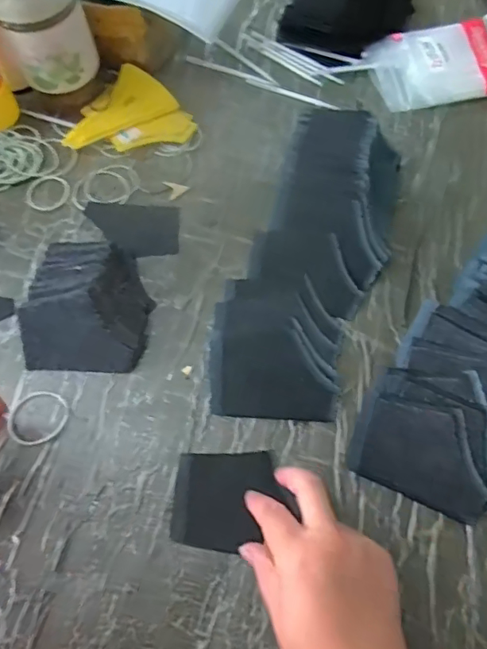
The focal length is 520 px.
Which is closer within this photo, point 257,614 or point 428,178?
point 257,614

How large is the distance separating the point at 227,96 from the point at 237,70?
0.045 meters

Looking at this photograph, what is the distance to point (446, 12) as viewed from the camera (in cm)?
60.4

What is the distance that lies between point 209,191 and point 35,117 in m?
0.225

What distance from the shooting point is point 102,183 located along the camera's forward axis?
525 millimetres

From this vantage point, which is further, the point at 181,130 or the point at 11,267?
the point at 181,130

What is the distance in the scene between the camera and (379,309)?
46.5 centimetres

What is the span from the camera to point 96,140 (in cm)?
53.9

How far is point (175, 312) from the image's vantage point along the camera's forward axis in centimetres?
47.0

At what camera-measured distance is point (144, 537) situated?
1.297 feet

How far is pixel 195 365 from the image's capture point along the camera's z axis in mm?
449

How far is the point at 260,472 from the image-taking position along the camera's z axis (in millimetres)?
408

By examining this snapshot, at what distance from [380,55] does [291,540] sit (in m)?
0.510

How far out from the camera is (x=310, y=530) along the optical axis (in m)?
0.339

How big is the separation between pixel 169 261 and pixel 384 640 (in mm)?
337

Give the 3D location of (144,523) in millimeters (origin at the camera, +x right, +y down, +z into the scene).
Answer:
(-73, 147, 399)

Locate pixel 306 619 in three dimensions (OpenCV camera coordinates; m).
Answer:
(0.037, 0.171, 0.314)

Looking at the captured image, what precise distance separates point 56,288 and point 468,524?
14.74 inches

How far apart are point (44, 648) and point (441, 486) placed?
0.983 ft

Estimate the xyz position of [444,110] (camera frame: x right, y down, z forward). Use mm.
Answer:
(220, -234, 547)

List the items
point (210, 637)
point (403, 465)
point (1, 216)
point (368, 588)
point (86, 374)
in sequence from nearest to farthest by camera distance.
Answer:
point (368, 588), point (210, 637), point (403, 465), point (86, 374), point (1, 216)

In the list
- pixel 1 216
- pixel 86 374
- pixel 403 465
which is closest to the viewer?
pixel 403 465

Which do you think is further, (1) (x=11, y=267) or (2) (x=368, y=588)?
(1) (x=11, y=267)
